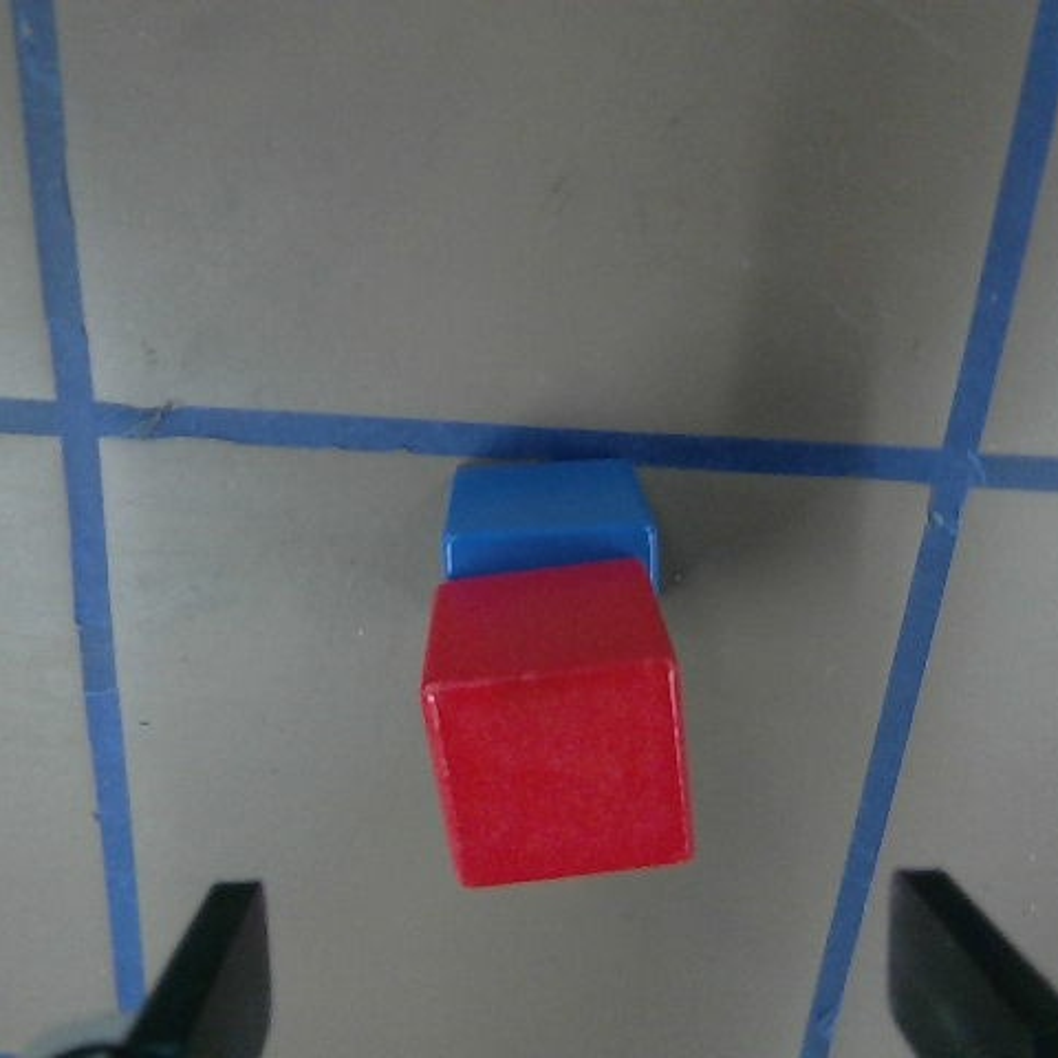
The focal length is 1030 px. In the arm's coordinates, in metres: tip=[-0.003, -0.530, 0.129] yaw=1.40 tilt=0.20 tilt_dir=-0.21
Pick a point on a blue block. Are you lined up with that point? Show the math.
Blue block: at (538, 516)
Going straight down, the gripper lands at: (558, 761)
Error right in the picture: about -0.001 m
Error up in the picture: about 0.034 m
Picture right, in the arm's axes = (cos(yaw), sin(yaw)) = (cos(1.40), sin(1.40)) = (0.170, 0.985)
Picture up, in the arm's axes = (-sin(yaw), cos(yaw)) = (-0.985, 0.170)
Move = error right * picture right + error up * picture up = -0.001 * (0.170, 0.985) + 0.034 * (-0.985, 0.170) = (-0.034, 0.005) m
Goal = tip + move = (-0.003, -0.530) + (-0.034, 0.005) = (-0.037, -0.525) m
Length of the move = sqrt((-0.034)^2 + 0.005^2) = 0.034 m
Lined up (within 0.02 m)? 0.034 >= 0.02, so no
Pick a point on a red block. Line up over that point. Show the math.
Red block: at (552, 699)
Going straight down, the gripper lands at: (558, 761)
Error right in the picture: about 0.000 m
Error up in the picture: about 0.013 m
Picture right, in the arm's axes = (cos(yaw), sin(yaw)) = (cos(1.40), sin(1.40)) = (0.170, 0.985)
Picture up, in the arm's axes = (-sin(yaw), cos(yaw)) = (-0.985, 0.170)
Move = error right * picture right + error up * picture up = 0.000 * (0.170, 0.985) + 0.013 * (-0.985, 0.170) = (-0.013, 0.002) m
Goal = tip + move = (-0.003, -0.530) + (-0.013, 0.002) = (-0.016, -0.528) m
Length of the move = sqrt((-0.013)^2 + 0.002^2) = 0.013 m
Lined up before moving (within 0.02 m)? 0.013 < 0.02, so yes
